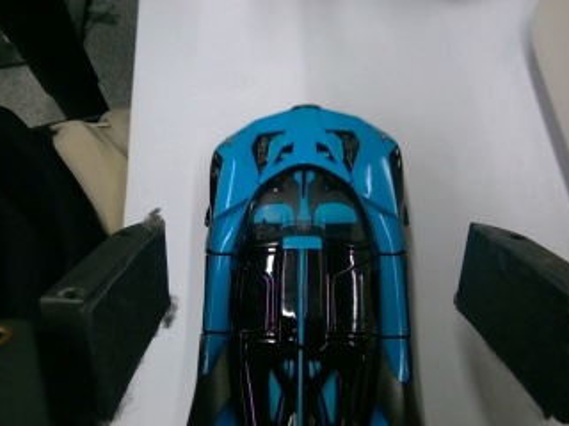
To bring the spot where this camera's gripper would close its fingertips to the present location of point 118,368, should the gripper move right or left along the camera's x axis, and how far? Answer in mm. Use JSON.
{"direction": "left", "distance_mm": 37}

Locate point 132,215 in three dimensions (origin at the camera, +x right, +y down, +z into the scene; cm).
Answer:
(-6.3, 0.1, 15.9)

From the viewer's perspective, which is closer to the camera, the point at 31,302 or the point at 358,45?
the point at 358,45

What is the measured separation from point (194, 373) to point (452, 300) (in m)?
0.09

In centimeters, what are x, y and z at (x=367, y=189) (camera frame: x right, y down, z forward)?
(2.7, -0.8, 12.7)

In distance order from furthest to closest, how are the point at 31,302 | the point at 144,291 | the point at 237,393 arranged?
1. the point at 31,302
2. the point at 237,393
3. the point at 144,291

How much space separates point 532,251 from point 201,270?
0.11 metres

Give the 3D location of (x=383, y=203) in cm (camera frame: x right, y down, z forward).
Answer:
(3.2, -0.3, 12.5)

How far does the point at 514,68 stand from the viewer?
0.538 ft

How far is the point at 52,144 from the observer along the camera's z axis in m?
0.28

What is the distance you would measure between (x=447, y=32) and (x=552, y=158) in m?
0.07

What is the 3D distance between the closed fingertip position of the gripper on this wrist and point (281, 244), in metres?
0.008

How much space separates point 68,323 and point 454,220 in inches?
5.07

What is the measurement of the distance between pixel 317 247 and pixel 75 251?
0.590 feet

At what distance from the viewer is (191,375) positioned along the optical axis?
134 millimetres

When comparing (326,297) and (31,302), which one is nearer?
(326,297)

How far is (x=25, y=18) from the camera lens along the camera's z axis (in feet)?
1.11

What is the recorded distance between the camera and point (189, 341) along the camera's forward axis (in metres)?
0.14

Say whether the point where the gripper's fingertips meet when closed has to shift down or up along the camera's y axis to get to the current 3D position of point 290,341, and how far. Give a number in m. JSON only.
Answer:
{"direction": "down", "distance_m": 0.026}

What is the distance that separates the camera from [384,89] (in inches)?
6.59

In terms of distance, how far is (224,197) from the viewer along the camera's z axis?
130mm

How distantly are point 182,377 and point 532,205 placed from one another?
0.14 meters

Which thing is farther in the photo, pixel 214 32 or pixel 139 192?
pixel 214 32

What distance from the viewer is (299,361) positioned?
0.10m

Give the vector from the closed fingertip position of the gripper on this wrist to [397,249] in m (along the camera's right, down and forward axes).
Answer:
(0.029, 0.003, 0.007)

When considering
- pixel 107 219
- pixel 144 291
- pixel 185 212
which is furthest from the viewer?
pixel 107 219

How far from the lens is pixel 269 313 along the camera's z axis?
0.11m
